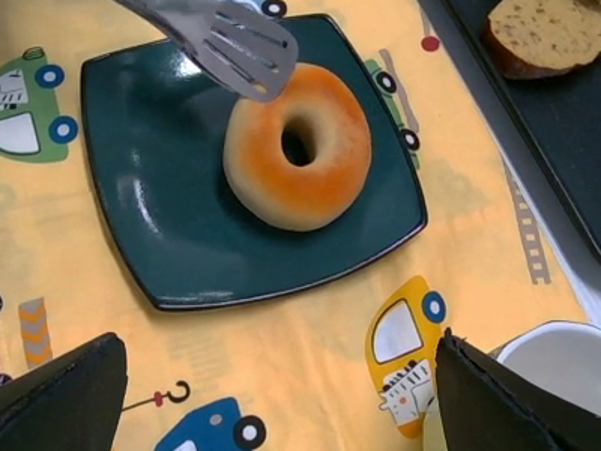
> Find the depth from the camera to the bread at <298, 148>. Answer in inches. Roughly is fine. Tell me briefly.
About 14 inches.
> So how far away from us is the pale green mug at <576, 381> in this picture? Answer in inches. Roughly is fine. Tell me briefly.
About 10 inches.
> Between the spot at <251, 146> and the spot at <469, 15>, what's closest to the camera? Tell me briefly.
The spot at <251, 146>, I think.
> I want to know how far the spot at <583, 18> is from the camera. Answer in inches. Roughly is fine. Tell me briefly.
17 inches or so.
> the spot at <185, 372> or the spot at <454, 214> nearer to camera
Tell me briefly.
The spot at <185, 372> sits closer.
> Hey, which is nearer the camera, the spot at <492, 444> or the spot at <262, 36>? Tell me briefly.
The spot at <492, 444> is closest.
